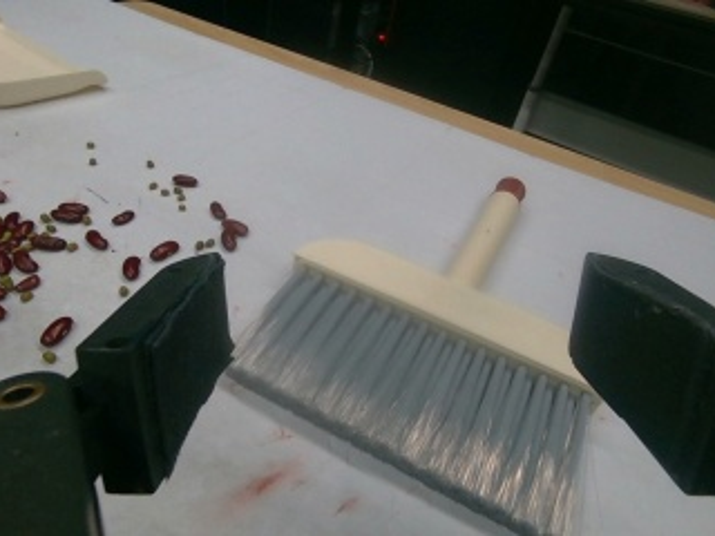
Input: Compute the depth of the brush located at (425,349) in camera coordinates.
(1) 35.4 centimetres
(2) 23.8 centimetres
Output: 2
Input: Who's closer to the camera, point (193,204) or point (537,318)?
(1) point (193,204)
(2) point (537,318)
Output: 2
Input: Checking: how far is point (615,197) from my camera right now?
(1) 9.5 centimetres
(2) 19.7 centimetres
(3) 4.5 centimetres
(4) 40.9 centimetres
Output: 4
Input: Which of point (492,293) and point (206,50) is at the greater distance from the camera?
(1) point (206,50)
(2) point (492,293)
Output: 1
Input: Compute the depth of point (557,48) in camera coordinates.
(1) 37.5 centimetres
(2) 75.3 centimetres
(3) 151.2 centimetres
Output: 3
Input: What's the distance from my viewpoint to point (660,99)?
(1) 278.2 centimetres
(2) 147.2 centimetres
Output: 2
